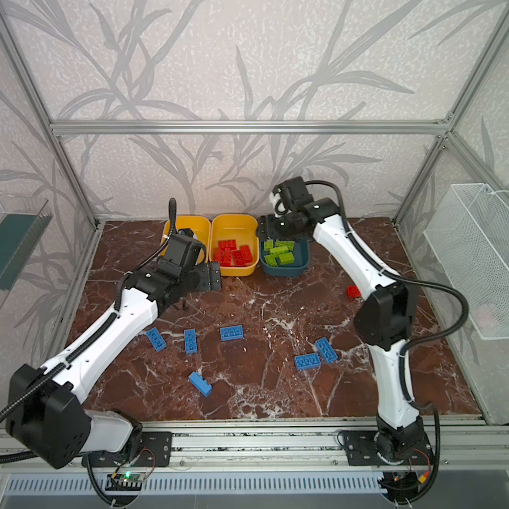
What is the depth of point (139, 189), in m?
1.17
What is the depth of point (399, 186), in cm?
116.1
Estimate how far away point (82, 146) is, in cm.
102.4
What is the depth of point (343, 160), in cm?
108.1
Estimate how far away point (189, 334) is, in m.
0.91
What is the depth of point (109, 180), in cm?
112.8
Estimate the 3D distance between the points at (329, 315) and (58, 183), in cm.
96.0
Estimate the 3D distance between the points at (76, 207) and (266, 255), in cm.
70.5
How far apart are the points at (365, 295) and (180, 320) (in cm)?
57.2
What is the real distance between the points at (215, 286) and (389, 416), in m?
0.45
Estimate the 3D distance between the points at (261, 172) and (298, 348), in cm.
59.3
